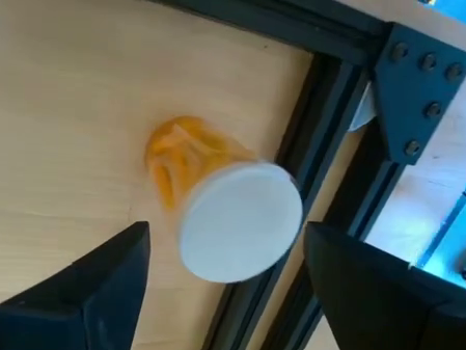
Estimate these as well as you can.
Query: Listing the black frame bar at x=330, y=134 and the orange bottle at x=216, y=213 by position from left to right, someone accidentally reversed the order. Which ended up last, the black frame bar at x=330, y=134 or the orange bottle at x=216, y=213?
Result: the orange bottle
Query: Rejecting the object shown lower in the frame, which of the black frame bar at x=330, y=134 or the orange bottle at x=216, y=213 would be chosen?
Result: the black frame bar
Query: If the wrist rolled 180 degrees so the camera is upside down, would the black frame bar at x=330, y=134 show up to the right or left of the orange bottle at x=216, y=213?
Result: left
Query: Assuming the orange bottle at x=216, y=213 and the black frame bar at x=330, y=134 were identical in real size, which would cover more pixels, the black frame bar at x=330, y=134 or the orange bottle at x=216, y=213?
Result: the orange bottle
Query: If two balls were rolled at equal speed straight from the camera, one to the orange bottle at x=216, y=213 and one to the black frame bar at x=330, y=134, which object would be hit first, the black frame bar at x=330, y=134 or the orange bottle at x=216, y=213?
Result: the orange bottle
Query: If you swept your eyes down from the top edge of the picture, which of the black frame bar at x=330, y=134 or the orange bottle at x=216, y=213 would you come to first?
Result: the black frame bar
